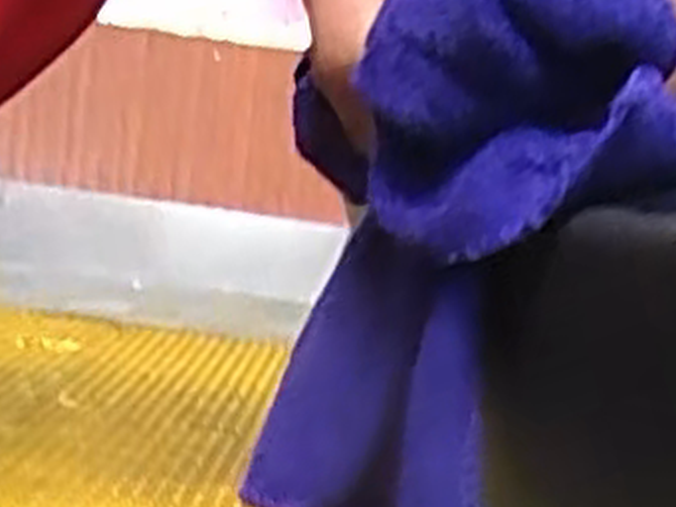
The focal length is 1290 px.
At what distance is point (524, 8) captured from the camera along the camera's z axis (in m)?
0.261

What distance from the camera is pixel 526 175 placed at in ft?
0.865

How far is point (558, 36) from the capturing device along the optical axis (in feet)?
0.854

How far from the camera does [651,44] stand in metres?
0.263

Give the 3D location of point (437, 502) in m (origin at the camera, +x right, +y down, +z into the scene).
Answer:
(0.021, 0.052, 0.266)

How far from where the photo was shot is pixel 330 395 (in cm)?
29.3

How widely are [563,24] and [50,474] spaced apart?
99.18 inches

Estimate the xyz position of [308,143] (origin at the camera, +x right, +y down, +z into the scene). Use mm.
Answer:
(-7, -28, 334)

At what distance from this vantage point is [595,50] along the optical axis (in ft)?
0.856

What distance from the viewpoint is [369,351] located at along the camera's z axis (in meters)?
0.290

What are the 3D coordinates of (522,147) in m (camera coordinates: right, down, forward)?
(0.038, -0.022, 0.264)

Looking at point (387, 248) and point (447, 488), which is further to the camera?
point (387, 248)

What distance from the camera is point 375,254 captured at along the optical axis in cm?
29.6

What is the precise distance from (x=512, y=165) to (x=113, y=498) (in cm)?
239.2

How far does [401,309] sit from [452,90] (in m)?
0.053

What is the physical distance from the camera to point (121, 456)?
2.827 m

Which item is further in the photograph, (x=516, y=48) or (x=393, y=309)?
(x=393, y=309)

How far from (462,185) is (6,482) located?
2476mm

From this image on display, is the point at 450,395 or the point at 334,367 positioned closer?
the point at 450,395

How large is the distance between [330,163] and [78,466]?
8.166 ft

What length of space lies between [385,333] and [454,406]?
3.0cm
